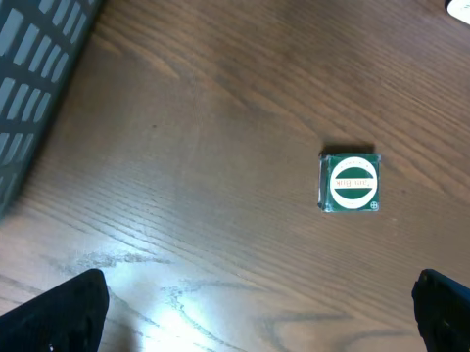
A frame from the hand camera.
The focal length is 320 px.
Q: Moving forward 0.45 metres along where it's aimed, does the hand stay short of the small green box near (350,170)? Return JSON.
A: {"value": false}
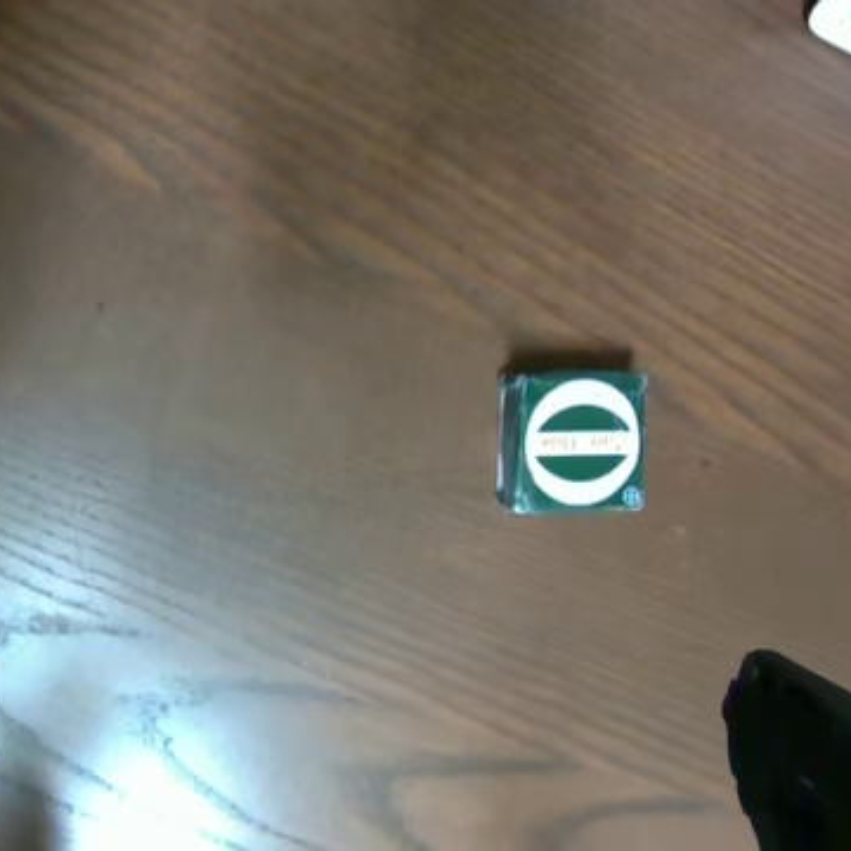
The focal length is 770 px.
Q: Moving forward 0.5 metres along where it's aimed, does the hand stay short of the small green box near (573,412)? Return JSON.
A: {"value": false}
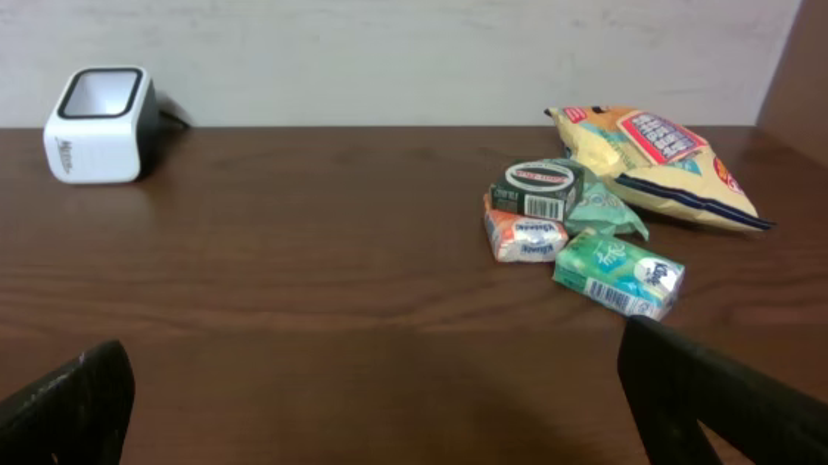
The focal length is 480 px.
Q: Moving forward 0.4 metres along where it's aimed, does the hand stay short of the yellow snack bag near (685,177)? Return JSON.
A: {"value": false}
